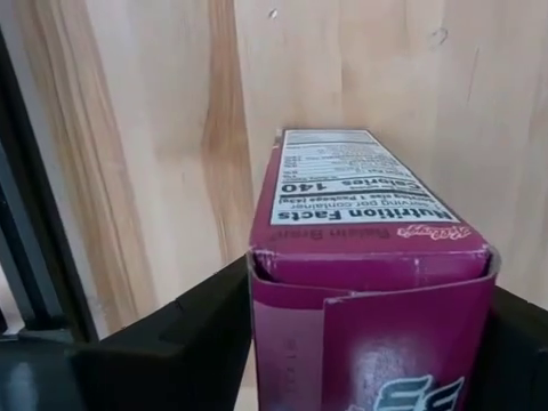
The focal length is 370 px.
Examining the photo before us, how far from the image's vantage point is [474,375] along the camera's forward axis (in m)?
0.07

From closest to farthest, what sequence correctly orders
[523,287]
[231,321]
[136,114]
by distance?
1. [231,321]
2. [136,114]
3. [523,287]

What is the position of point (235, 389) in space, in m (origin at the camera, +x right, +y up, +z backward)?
(-0.009, -0.042, -0.085)

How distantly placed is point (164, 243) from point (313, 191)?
0.429 feet

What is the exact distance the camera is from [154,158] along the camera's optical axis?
17.8cm

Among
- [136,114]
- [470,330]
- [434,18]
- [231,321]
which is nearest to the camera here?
[470,330]

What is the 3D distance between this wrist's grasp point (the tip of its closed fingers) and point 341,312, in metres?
0.05

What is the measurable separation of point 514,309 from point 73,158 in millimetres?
183

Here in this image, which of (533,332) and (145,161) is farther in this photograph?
(145,161)

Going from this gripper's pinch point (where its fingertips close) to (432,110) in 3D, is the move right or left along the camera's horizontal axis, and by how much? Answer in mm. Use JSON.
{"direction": "right", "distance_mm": 52}

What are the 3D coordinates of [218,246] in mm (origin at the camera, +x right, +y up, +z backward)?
(-28, -21, -193)

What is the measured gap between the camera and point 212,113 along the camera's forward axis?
17.0 cm

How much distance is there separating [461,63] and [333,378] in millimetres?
151

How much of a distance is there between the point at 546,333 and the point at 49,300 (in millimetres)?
200

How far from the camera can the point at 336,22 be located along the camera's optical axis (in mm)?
153

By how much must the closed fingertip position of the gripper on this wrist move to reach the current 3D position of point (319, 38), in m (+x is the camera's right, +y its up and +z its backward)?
(-0.002, 0.091, -0.048)

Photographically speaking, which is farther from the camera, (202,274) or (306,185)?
(202,274)

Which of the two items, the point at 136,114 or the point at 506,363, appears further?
the point at 136,114

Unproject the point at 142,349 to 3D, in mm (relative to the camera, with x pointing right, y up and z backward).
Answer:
(-19, -21, -57)

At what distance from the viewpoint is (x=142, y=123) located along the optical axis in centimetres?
17.3

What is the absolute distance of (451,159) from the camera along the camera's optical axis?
0.17 m

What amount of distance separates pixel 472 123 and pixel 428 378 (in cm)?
14.2

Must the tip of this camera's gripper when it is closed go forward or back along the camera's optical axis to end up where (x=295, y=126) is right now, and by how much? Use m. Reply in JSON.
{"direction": "forward", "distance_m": 0.062}

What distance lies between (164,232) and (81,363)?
159 mm

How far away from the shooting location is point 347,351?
58 millimetres

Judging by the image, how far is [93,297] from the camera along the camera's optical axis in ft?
0.68

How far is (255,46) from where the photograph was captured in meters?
0.16
